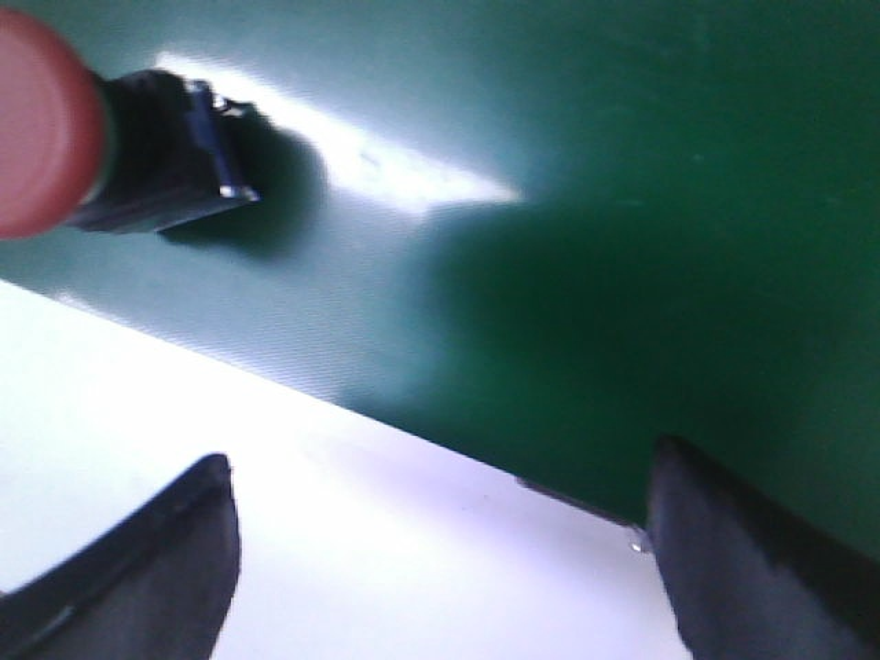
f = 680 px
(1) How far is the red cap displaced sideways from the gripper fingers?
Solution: left: 6.5 cm
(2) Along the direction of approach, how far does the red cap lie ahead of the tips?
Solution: 1.7 cm
